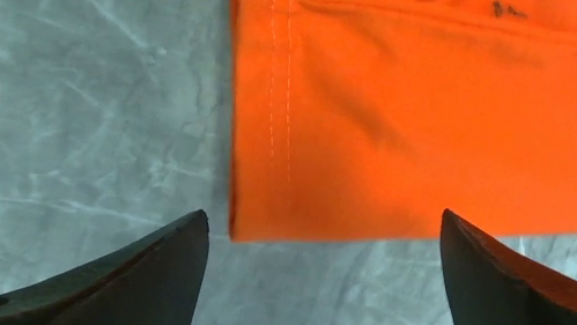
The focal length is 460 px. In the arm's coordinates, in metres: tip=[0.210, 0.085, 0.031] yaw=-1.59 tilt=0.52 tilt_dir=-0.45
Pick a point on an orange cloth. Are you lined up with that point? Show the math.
Orange cloth: at (481, 53)
Going straight down, the gripper lands at: (310, 195)
Offset right in the picture ≈ 0.063 m
Offset up in the picture ≈ 0.048 m
Picture right, in the arm's axes = (cos(yaw), sin(yaw)) = (cos(-1.59), sin(-1.59)) = (-0.019, -1.000)
Picture up, in the arm's axes = (-sin(yaw), cos(yaw)) = (1.000, -0.019)
Move = offset right × picture right + offset up × picture up = 0.063 × (-0.019, -1.000) + 0.048 × (1.000, -0.019) = (0.047, -0.064) m
Target = tip + move = (0.210, 0.085) + (0.047, -0.064) = (0.257, 0.021) m
Length of the move = √(0.047² + (-0.064)²) = 0.079 m
Lined up (within 0.02 m)? 0.079 ≥ 0.02, so no
